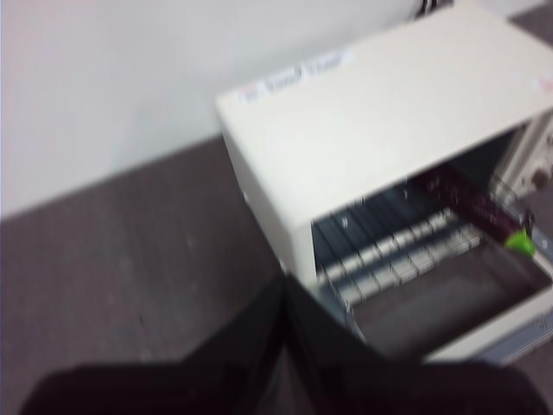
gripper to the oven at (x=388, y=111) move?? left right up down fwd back 0.106 m right / 0.023 m up / 0.304 m forward
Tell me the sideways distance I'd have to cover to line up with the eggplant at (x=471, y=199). 0.209 m right
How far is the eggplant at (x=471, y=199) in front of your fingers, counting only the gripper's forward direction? 0.310 m
